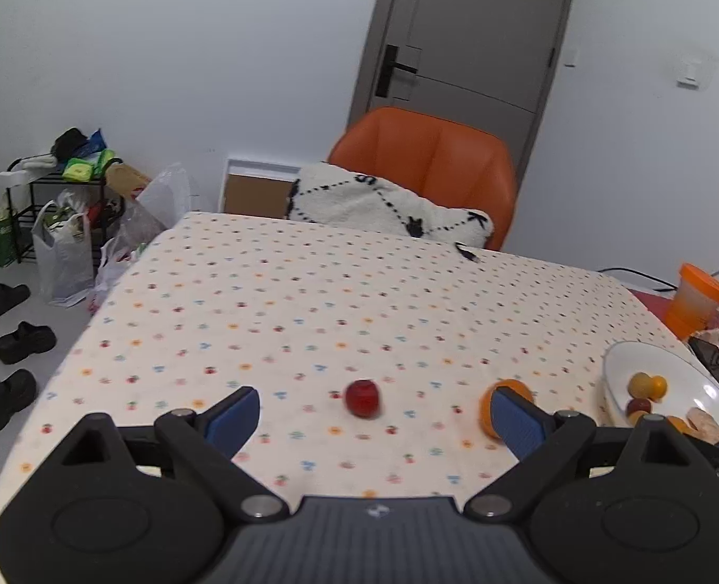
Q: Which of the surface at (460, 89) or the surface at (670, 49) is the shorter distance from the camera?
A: surface at (670, 49)
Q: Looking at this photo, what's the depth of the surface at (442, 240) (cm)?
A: 87
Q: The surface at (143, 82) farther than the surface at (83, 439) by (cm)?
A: 129
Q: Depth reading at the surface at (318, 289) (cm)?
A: 39
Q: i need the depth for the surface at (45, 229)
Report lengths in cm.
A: 121
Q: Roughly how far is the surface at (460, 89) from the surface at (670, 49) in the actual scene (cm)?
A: 95
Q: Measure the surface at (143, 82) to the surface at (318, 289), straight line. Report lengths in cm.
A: 163
